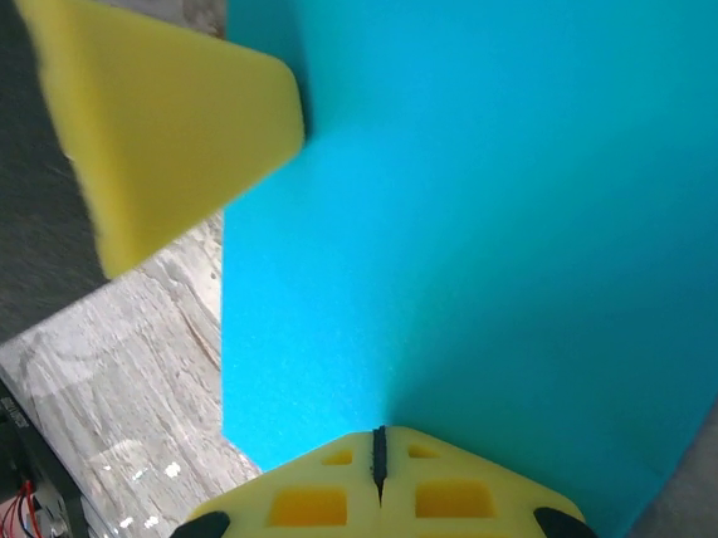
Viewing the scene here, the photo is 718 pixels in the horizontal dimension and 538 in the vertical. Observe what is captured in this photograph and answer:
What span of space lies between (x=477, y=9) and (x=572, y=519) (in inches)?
2.54

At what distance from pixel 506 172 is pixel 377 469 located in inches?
1.86

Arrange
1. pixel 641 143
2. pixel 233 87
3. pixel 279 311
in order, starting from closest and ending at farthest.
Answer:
pixel 641 143, pixel 233 87, pixel 279 311

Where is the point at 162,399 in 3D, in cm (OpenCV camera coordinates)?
(-6.8, 4.5, 17.1)

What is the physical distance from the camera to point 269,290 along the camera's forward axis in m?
0.109

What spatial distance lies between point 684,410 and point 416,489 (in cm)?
3.6

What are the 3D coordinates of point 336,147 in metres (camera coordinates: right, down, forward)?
(-0.004, -0.021, 0.083)

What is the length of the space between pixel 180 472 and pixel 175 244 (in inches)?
3.73

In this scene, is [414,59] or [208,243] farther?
[208,243]

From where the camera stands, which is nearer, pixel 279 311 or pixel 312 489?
pixel 312 489

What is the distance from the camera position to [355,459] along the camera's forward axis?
7.9 cm

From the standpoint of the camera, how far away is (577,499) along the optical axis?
0.070 m

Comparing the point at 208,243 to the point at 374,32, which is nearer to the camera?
the point at 374,32

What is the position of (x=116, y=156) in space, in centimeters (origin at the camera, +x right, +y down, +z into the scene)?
(-3.0, -1.4, 6.1)

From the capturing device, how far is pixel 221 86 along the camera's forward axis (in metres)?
0.071

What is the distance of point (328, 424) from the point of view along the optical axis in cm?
10.7

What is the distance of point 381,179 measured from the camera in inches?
3.10

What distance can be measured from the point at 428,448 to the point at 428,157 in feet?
0.155

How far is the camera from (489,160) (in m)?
0.065

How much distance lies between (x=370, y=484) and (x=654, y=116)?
0.193 feet

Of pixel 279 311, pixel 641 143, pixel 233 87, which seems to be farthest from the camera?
pixel 279 311

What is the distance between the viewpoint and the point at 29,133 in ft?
0.189

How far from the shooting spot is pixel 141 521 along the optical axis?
0.236 meters
